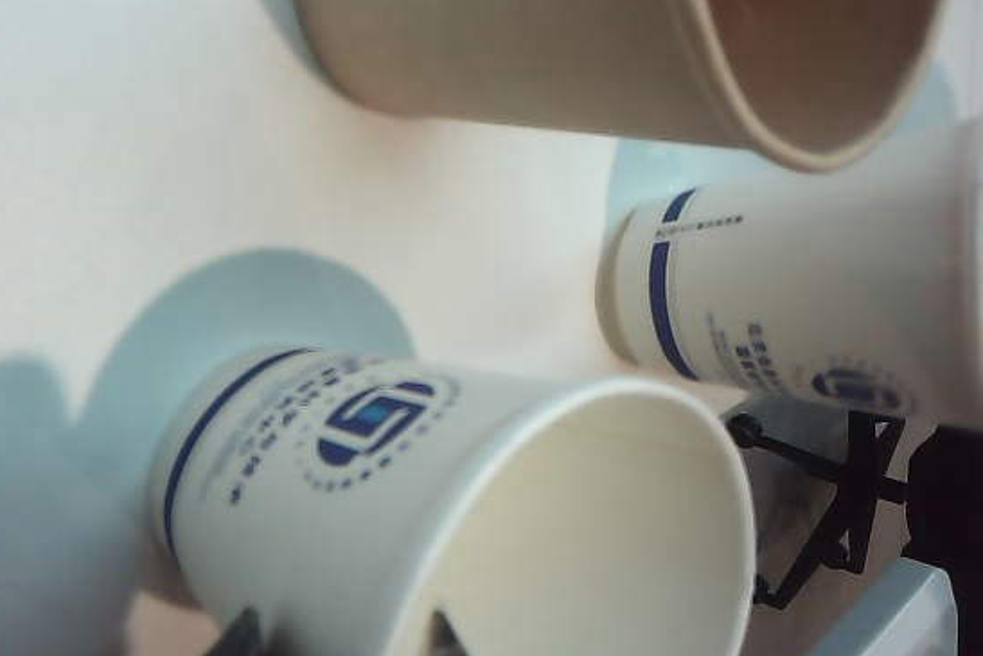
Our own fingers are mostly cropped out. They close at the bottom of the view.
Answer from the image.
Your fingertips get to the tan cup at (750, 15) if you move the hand 6 cm right, 6 cm up and 8 cm forward.
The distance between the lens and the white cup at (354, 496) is 10 cm.
